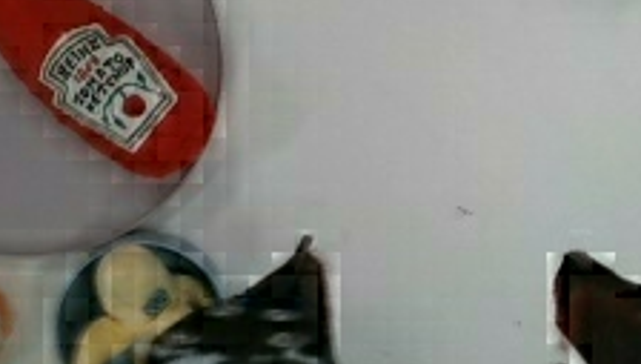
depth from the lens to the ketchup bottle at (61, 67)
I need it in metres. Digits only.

0.508

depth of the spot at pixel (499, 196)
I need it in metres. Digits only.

0.579

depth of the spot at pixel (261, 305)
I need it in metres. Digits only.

0.134

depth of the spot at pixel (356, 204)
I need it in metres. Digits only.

0.570

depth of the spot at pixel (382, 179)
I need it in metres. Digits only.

0.570

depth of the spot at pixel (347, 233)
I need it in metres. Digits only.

0.571

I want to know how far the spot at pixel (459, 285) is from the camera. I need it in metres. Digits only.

0.579

